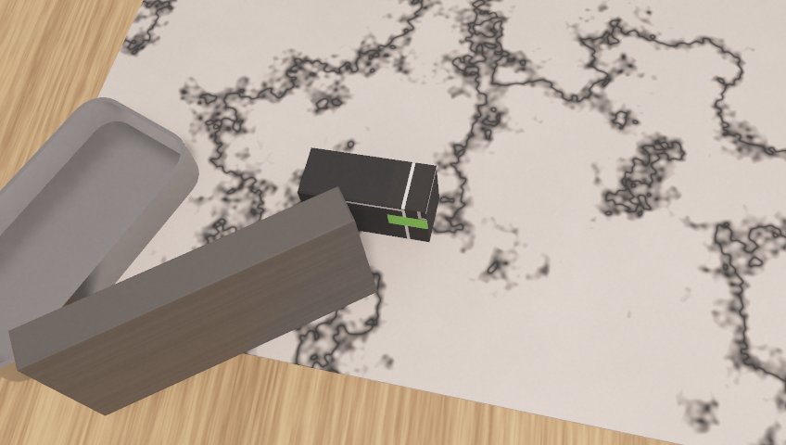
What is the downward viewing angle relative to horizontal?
63 deg
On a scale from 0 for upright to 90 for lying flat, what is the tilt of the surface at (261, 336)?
0 deg
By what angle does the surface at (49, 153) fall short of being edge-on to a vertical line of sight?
0 deg
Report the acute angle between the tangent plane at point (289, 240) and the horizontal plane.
1 deg
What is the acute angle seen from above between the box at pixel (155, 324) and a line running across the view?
24 deg
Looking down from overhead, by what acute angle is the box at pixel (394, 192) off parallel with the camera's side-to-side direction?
13 deg
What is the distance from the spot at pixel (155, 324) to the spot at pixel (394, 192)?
11.7cm
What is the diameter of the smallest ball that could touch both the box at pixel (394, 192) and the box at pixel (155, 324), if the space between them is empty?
1.6cm
